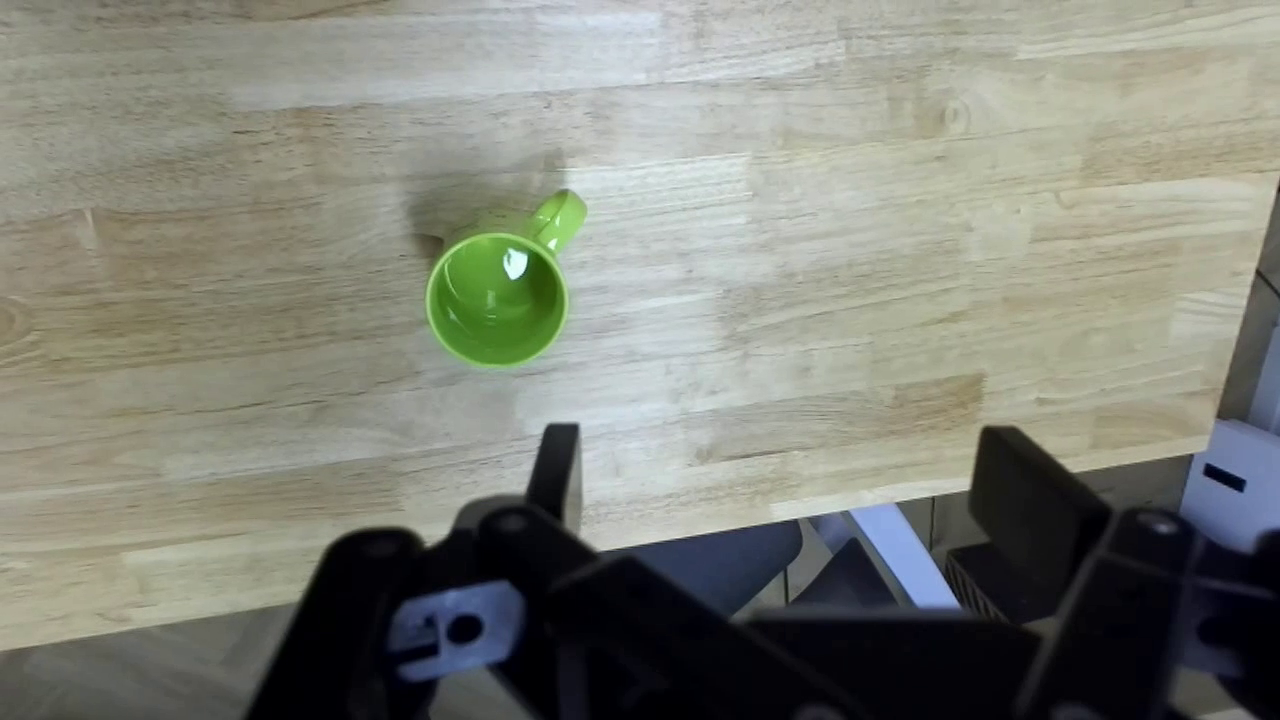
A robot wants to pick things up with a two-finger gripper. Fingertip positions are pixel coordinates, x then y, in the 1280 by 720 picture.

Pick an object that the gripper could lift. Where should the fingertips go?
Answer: [[453, 208], [575, 282]]

